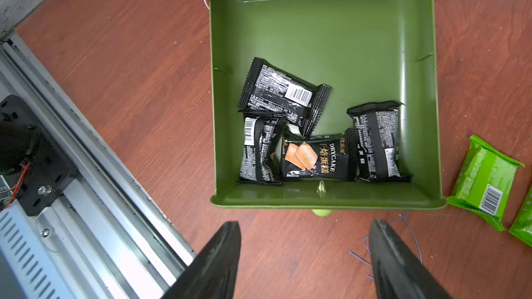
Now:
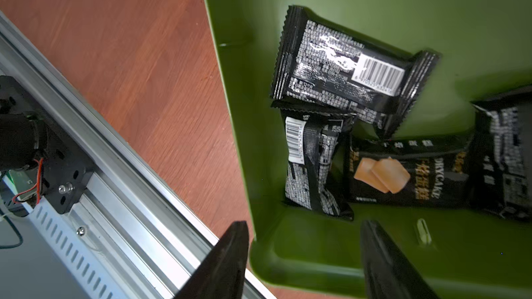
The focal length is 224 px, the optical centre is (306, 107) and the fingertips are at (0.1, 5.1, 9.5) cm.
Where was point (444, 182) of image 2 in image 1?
[336, 160]
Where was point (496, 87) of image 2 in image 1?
[357, 105]
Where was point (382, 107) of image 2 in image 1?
[301, 113]
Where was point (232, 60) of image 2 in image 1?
[218, 79]
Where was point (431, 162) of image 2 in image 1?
[328, 146]
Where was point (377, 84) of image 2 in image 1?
[297, 99]
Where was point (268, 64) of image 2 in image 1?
[238, 87]
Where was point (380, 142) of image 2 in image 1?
[301, 137]
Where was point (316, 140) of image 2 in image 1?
[261, 129]
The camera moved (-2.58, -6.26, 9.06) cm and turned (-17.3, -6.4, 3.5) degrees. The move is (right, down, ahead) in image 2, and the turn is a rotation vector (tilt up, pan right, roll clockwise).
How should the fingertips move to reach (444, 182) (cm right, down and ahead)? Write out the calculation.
Match in image 1: (336, 160)
Lens distortion: small
Without the rotation = (336, 160) rotated by (17.3, 6.4, -3.5) degrees = (362, 89)
Parallax in y = 89 - 182 = -93 px
Pixels from centre = 89 - 107 = -18 px
Depth = (focal length * move down - pixels from centre * move ahead) / parallax = (224 * (-6.26) - (-18) * 9.06) / (-93) = (-1402.24 - (-163.08)) / (-93) = -1239.16 / (-93) = 13.3 cm
Right of the camera: about 8.2 cm
Down from the camera: about 4.1 cm
Offset = (right, down, depth) - fingertips = (8.2, 4.1, 13.3) - (0.1, 5.1, 9.5) = (8.1, -1.0, 3.8) cm
Between the fingers? no
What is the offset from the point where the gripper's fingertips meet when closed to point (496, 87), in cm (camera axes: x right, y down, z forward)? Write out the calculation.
Match in image 1: (357, 105)
Lens distortion: small
Without the rotation = (357, 105) rotated by (17.3, 6.4, -3.5) degrees = (385, 29)
Parallax in x = 385 - 496 = -111 px
Pixels from centre = 385 - 306 = 79 px
Depth = (focal length * move right - pixels from centre * move ahead) / parallax = (224 * (-2.58) - 79 * 9.06) / (-111) = (-577.92 - 715.74) / (-111) = -1293.66 / (-111) = 11.7 cm
Right of the camera = (x - centre x) * depth / focal length = (496 - 306) * 11.7 / 224 = 9.9 cm
Down from the camera = (y - centre y) * depth / focal length = (87 - 107) * 11.7 / 224 = -1.0 cm
Offset = (right, down, depth) - fingertips = (9.9, -1.0, 11.7) - (0.1, 5.1, 9.5) = (9.8, -6.1, 2.2) cm
Between the fingers? no
